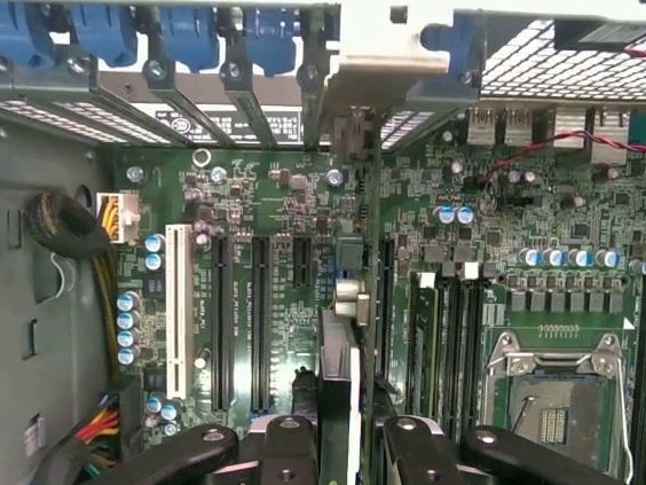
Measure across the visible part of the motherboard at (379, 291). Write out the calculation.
Physical span ≈ 27.4 cm
Opposite edges: (119, 273), (643, 310)
Span in pixels = √((643 - 119)² + (310 - 273)²) = 525 px
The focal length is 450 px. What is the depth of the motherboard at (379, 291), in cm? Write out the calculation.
Distance from the camera = focal length × physical span / span in pixels = 450 × 27.4 / 525 = 23.5 cm
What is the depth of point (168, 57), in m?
0.113
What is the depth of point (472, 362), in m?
0.234
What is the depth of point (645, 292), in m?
0.234
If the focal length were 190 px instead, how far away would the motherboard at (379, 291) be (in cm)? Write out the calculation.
Distance from the camera = focal length × physical span / span in pixels = 190 × 27.4 / 525 = 9.9 cm
